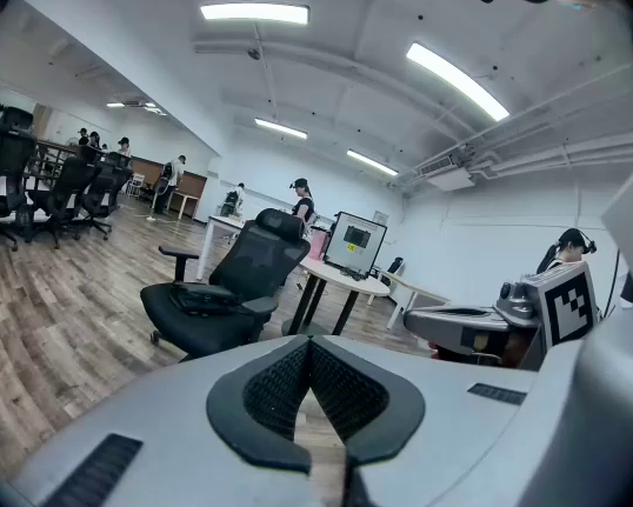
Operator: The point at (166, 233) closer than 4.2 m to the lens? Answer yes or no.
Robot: yes
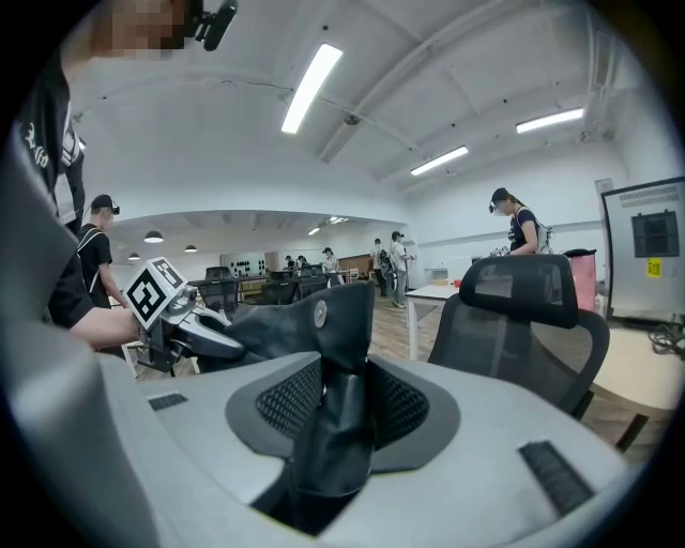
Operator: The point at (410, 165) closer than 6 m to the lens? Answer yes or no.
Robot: yes
